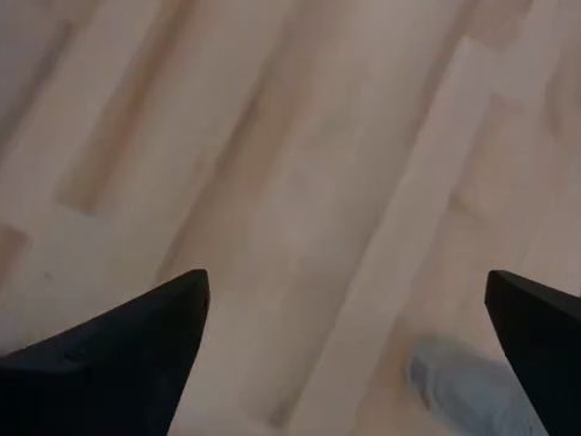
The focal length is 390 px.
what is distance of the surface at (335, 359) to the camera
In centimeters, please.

31.3

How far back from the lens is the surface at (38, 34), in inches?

12.0

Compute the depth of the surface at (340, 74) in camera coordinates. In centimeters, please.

32.8

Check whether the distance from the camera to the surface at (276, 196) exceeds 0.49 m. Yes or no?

no

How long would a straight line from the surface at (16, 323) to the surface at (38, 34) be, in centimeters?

21.4

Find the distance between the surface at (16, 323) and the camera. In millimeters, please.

291

